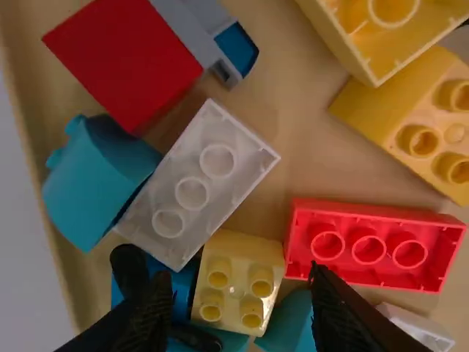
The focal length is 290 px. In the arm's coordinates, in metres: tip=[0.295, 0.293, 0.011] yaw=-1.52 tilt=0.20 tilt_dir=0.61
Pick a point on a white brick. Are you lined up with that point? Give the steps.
White brick: at (198, 183)
Spot straight below the gripper: (246, 254)
Offset right in the image: about -0.019 m
Offset up in the image: about 0.028 m
Image right, in the arm's axes = (cos(yaw), sin(yaw)) = (cos(-1.52), sin(-1.52)) = (0.051, -0.999)
Image up, in the arm's axes = (-sin(yaw), cos(yaw)) = (0.999, 0.051)
Move = offset right * image right + offset up * image up = -0.019 * (0.051, -0.999) + 0.028 * (0.999, 0.051) = (0.027, 0.020) m
Goal = tip + move = (0.295, 0.293) + (0.027, 0.020) = (0.322, 0.313) m
Distance to move = sqrt(0.027^2 + 0.020^2) = 0.034 m
Lined up (within 0.02 m)? 0.034 >= 0.02, so no
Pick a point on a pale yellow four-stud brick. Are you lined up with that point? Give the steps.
Pale yellow four-stud brick: at (239, 283)
Spot straight below the gripper: (246, 254)
Offset right in the image: about -0.003 m
Offset up in the image: about -0.012 m
Image right, in the arm's axes = (cos(yaw), sin(yaw)) = (cos(-1.52), sin(-1.52)) = (0.051, -0.999)
Image up, in the arm's axes = (-sin(yaw), cos(yaw)) = (0.999, 0.051)
Move = offset right * image right + offset up * image up = -0.003 * (0.051, -0.999) + (-0.012) * (0.999, 0.051) = (-0.012, 0.002) m
Goal = tip + move = (0.295, 0.293) + (-0.012, 0.002) = (0.283, 0.295) m
Distance to move = sqrt((-0.012)^2 + 0.002^2) = 0.012 m
Lined up (within 0.02 m)? 0.012 < 0.02, so yes
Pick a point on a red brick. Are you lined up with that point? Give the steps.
Red brick: at (367, 245)
Spot straight below the gripper: (246, 254)
Offset right in the image: about 0.048 m
Offset up in the image: about 0.001 m
Image right, in the arm's axes = (cos(yaw), sin(yaw)) = (cos(-1.52), sin(-1.52)) = (0.051, -0.999)
Image up, in the arm's axes = (-sin(yaw), cos(yaw)) = (0.999, 0.051)
Move = offset right * image right + offset up * image up = 0.048 * (0.051, -0.999) + 0.001 * (0.999, 0.051) = (0.003, -0.048) m
Goal = tip + move = (0.295, 0.293) + (0.003, -0.048) = (0.298, 0.245) m
Distance to move = sqrt(0.003^2 + (-0.048)^2) = 0.048 m
Lined up (within 0.02 m)? 0.048 >= 0.02, so no
